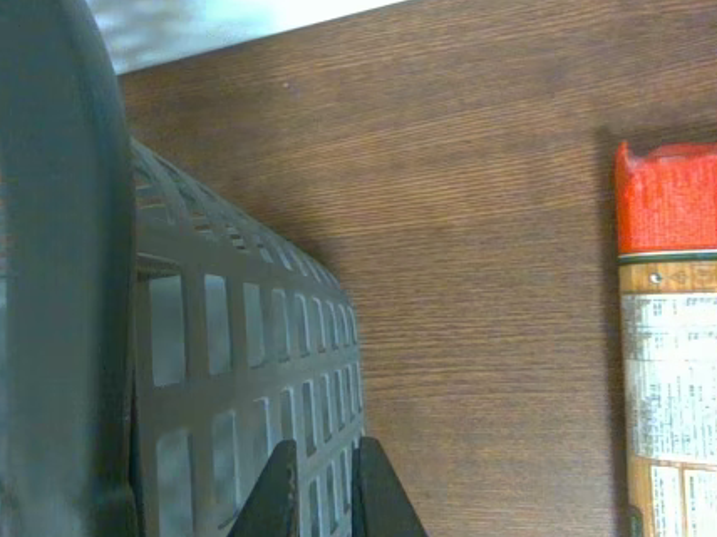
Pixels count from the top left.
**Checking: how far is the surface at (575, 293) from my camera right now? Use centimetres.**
31.0 centimeters

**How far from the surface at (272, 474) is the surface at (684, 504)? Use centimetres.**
26.2 centimeters

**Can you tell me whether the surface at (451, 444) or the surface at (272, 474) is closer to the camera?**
the surface at (272, 474)

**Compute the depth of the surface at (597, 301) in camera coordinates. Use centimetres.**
30.6 centimeters

